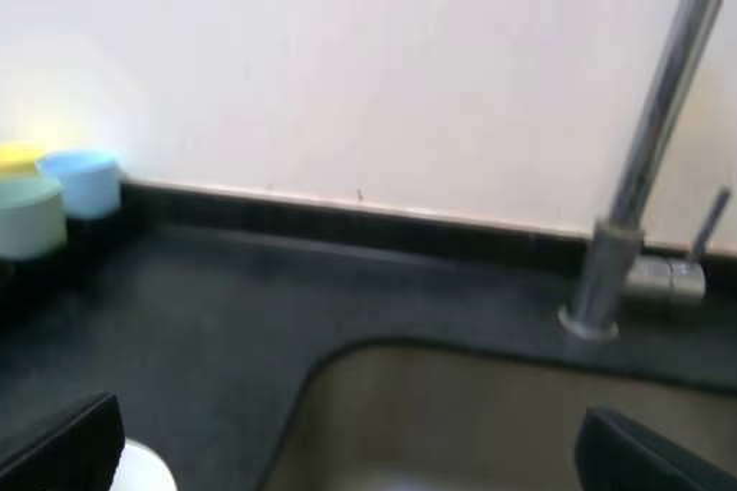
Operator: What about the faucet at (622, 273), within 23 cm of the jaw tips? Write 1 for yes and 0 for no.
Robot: 0
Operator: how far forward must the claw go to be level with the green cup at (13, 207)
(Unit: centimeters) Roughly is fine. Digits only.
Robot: 27
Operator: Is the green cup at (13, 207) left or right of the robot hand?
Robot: left
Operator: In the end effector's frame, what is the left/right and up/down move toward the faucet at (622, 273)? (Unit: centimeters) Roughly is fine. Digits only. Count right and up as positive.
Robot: (20, -10)
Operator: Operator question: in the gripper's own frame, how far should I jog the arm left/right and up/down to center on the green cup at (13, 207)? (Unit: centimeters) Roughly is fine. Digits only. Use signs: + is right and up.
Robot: (-28, -6)
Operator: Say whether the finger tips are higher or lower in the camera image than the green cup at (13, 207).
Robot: lower
